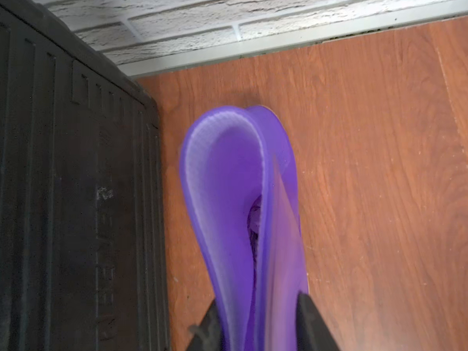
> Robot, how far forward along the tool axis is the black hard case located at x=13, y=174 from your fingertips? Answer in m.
About 0.080 meters
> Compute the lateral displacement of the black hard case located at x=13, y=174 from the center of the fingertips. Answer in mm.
Left 156 millimeters
